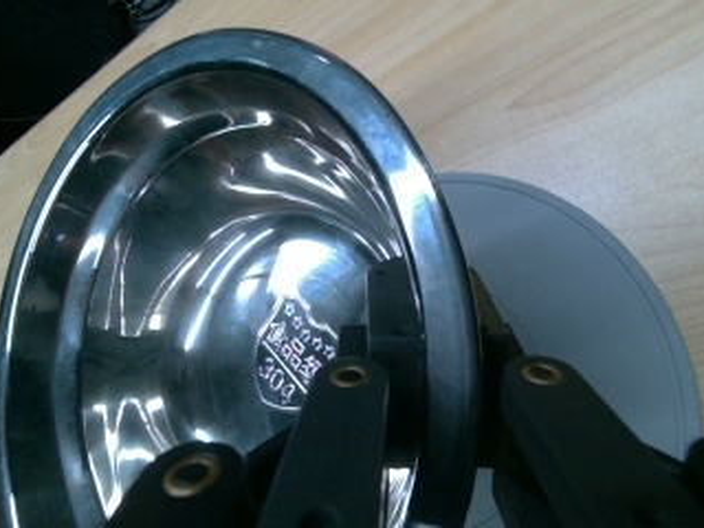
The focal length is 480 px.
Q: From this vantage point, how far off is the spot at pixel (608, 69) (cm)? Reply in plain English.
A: The spot at pixel (608, 69) lies at roughly 15.8 centimeters from the camera.
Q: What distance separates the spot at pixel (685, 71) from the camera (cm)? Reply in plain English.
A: Looking through the camera, the spot at pixel (685, 71) is about 14.5 centimeters away.
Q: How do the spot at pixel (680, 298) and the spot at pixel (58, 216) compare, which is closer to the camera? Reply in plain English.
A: Between the spot at pixel (680, 298) and the spot at pixel (58, 216), the one closer to the camera is the spot at pixel (680, 298).
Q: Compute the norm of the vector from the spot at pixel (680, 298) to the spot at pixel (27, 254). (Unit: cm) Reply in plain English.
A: The distance of the spot at pixel (680, 298) from the spot at pixel (27, 254) is about 20.6 centimeters.
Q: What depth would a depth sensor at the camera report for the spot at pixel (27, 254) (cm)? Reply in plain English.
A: From the viewpoint of this photo, the spot at pixel (27, 254) is 16.5 centimeters away.
